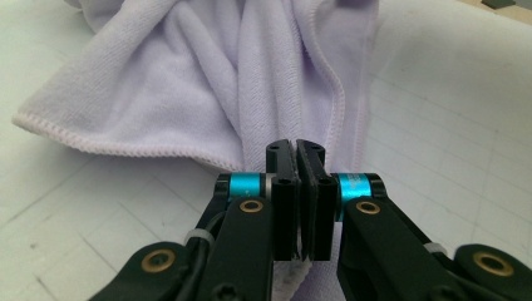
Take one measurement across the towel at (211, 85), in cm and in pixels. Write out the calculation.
True span ≈ 17.9 cm
Edge pixels: (44, 85), (367, 85)
Span in pixels = 367 − 44 = 323 px
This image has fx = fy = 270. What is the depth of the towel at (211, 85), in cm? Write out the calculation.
Distance from the camera = focal length × true span / span in pixels = 270 × 17.9 / 323 = 15.0 cm
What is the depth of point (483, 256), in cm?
5.6
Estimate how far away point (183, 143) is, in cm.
11.8
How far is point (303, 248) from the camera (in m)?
0.09
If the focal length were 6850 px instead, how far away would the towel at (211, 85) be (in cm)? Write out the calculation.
Distance from the camera = focal length × true span / span in pixels = 6850 × 17.9 / 323 = 379.6 cm
